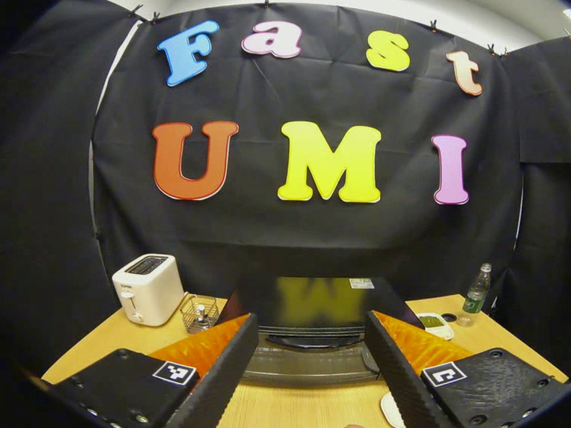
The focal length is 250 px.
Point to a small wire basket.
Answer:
[199,312]

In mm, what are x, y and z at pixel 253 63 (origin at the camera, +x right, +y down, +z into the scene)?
(-125, -560, 646)

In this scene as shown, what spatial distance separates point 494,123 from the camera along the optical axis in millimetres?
602

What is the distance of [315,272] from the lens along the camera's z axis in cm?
75.0

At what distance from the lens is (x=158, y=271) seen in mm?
516

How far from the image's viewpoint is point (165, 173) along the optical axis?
709 millimetres

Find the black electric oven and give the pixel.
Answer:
(313, 304)

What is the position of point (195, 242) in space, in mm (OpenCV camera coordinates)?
(-295, 105, 743)

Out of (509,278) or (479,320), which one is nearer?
(479,320)

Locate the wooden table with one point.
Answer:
(305, 418)

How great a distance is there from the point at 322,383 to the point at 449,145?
864 millimetres

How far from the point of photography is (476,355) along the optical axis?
0.055 metres

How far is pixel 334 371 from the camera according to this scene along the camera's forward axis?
1.097ft

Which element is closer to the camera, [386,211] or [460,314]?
[460,314]

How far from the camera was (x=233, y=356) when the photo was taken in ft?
0.316

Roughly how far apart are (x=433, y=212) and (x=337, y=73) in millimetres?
626

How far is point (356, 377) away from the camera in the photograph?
1.040 ft

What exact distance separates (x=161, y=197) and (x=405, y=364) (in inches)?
31.72

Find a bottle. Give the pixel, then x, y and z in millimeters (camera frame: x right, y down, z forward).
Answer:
[476, 290], at (456, 217, 422)

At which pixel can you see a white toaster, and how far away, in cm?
(149,287), 46.0 cm

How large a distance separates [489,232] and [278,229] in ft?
2.684
